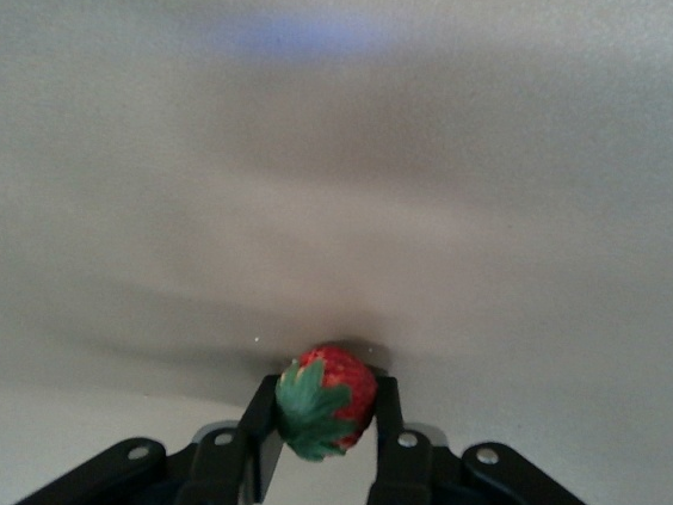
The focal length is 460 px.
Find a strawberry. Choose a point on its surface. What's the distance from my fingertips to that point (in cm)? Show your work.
Where the fingertips would meet: pixel (331, 404), depth ≈ 16.4 cm
Strawberry: pixel (326, 392), depth ≈ 13.1 cm
Ahead = object depth − fingertip depth = 13.1 − 16.4 = -3.3 cm
Right of the fingertips ≈ 0.1 cm
Down from the fingertips ≈ -1.5 cm
Straight-line distance = √(ahead² + right² + down²) = √((-3.3)² + 0.1² + (-1.5)²) = 3.6 cm
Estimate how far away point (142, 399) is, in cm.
16.0
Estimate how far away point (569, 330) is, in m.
0.149
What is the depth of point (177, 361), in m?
0.153
